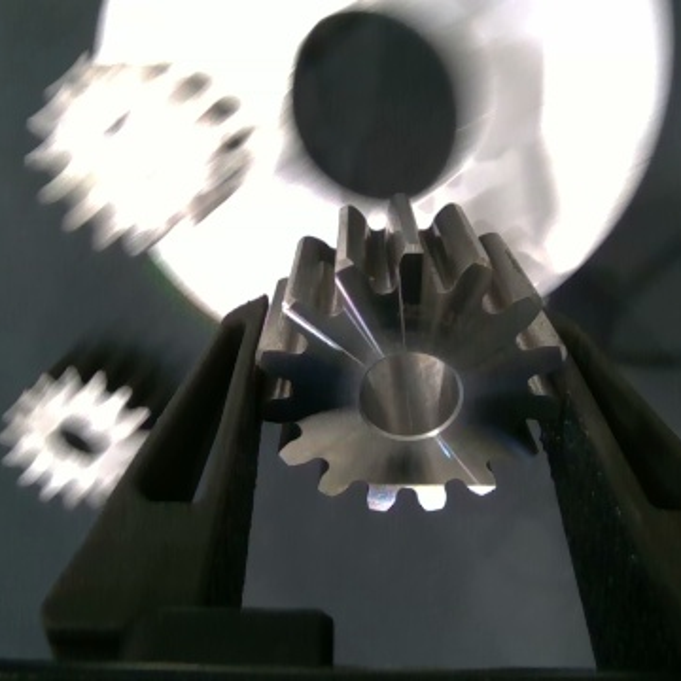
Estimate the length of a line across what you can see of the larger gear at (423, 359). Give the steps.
Actual size ≈ 4.7 cm
Edges: (271, 311), (549, 400)
Apparent size = sqrt((549 - 271)^2 + (400 - 311)^2) = 292 px
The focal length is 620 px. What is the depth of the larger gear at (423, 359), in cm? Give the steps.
Depth = focal length * actual size / apparent size = 620 * 4.7 / 292 = 10.0 cm
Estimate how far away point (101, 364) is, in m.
0.20
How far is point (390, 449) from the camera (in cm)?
10.4
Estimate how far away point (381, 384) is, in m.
0.10
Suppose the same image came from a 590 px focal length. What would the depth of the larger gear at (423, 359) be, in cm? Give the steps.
Depth = focal length * actual size / apparent size = 590 * 4.7 / 292 = 9.5 cm
